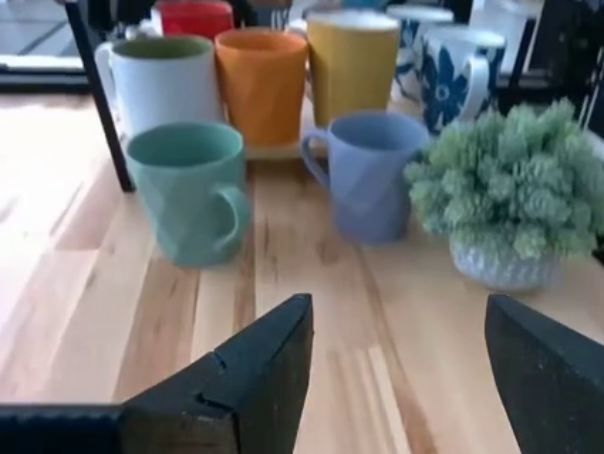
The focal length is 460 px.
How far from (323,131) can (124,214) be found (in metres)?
0.21

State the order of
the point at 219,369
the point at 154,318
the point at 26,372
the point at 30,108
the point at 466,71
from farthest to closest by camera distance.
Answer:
1. the point at 30,108
2. the point at 466,71
3. the point at 154,318
4. the point at 26,372
5. the point at 219,369

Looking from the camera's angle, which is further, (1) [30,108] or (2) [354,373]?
(1) [30,108]

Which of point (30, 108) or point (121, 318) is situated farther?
point (30, 108)

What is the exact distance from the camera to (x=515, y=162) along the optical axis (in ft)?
1.00

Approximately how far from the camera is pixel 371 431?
0.28 metres

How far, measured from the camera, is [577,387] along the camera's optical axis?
64 mm

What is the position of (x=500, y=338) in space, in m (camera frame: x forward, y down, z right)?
(0.091, 0.023, 0.041)

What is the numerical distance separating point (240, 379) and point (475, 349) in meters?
0.30

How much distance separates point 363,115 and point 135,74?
8.11 inches

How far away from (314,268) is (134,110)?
0.23m

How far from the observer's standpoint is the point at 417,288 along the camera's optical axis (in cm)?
37.8

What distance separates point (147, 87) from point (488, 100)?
333 millimetres

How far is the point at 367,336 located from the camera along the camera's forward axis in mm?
337

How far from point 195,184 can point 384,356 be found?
0.608 ft

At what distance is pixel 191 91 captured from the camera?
44.6cm

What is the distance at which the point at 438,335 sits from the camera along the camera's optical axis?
336mm

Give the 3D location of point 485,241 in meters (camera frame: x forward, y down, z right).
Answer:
(0.314, 0.010, 0.131)

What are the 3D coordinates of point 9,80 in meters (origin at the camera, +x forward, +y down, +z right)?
(0.732, -0.213, -0.422)

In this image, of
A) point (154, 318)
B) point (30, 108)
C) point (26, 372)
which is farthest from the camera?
point (30, 108)

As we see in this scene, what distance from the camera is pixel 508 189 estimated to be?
0.29 m

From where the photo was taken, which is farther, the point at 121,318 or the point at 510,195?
the point at 121,318

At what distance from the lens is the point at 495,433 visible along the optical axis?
0.882ft
